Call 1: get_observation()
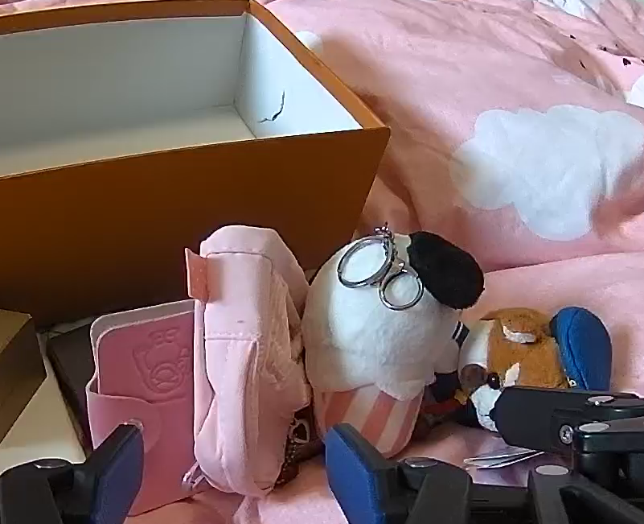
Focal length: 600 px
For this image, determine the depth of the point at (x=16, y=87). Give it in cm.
39.9 centimeters, roughly.
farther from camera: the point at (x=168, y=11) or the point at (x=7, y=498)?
My answer is the point at (x=168, y=11).
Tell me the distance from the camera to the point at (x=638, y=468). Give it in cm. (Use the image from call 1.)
About 16.1 centimeters from the camera.
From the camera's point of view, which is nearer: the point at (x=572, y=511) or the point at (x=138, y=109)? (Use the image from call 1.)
It looks like the point at (x=572, y=511) is nearer.
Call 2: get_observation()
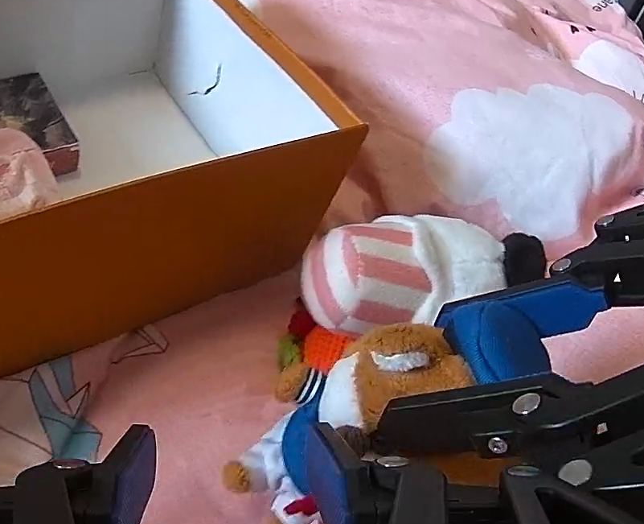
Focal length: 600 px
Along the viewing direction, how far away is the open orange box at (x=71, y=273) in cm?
Estimated at 24.4 centimeters.
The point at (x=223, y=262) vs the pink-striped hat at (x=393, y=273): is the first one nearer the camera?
No
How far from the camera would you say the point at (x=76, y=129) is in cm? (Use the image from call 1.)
It's about 45.3 centimeters away.
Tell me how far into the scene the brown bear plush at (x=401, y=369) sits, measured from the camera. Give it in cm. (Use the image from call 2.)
The brown bear plush at (x=401, y=369) sits about 17.9 centimeters away.
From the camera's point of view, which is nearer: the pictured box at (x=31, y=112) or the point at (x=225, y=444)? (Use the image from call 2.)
The point at (x=225, y=444) is the nearer one.
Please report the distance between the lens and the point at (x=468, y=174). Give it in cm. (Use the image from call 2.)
Estimated at 37.3 centimeters.
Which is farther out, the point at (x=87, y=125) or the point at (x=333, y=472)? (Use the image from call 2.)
It's the point at (x=87, y=125).
